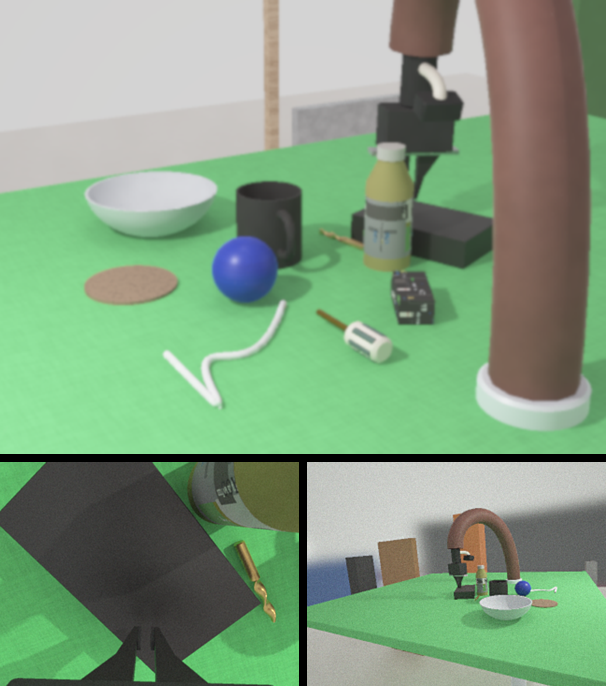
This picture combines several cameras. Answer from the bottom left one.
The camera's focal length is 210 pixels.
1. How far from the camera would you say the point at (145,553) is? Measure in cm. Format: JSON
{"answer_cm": 12.7}
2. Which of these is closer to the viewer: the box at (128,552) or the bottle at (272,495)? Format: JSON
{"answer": "bottle"}
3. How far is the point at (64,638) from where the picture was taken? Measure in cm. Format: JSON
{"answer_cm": 18.0}
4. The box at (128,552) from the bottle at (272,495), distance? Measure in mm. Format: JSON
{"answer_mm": 83}
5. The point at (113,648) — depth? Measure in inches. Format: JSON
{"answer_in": 7.2}
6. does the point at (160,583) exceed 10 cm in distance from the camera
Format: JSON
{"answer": true}
